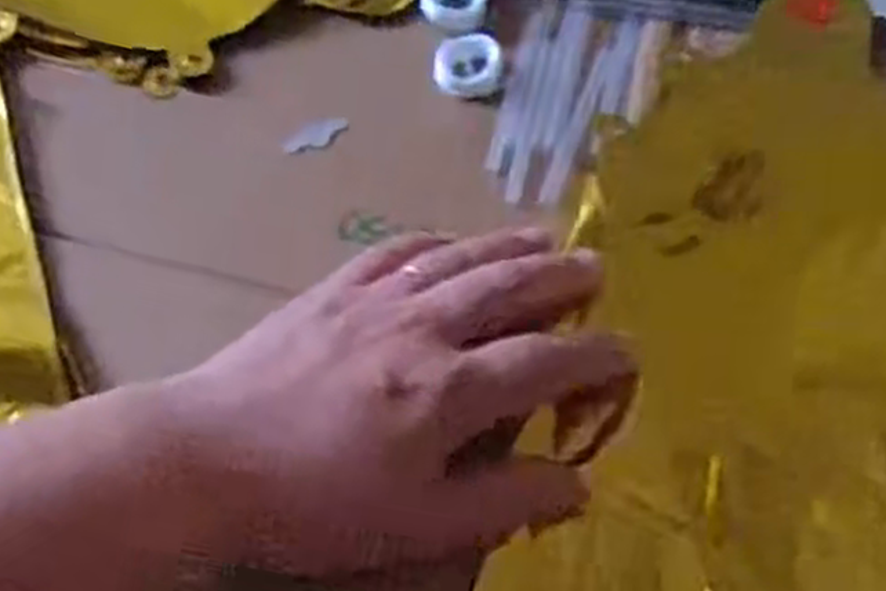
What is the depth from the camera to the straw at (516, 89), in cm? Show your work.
Opposite edges: (543, 3), (494, 175)
True size across the view: about 7.0 cm
Size in the image = sqrt((543 - 494)^2 + (175 - 3)^2) = 179 px
Focal length: about 1090 px
Depth = focal length * true size / size in the image = 1090 * 7.0 / 179 = 42.6 cm
